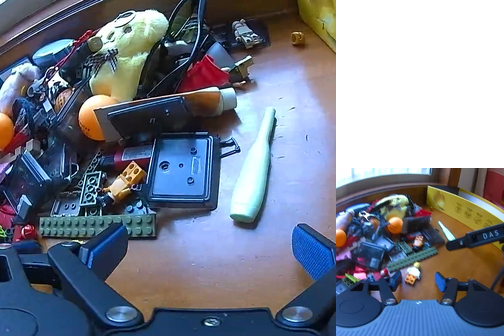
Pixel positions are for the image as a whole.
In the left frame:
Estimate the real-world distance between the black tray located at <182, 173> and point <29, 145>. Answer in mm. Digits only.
167
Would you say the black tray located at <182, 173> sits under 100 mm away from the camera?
No.
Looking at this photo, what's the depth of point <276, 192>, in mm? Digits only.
190
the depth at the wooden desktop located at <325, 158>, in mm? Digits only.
189
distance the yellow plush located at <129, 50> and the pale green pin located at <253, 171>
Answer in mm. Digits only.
152
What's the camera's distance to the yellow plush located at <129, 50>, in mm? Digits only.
251
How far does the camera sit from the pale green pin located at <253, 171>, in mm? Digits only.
193
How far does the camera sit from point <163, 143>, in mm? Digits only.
232
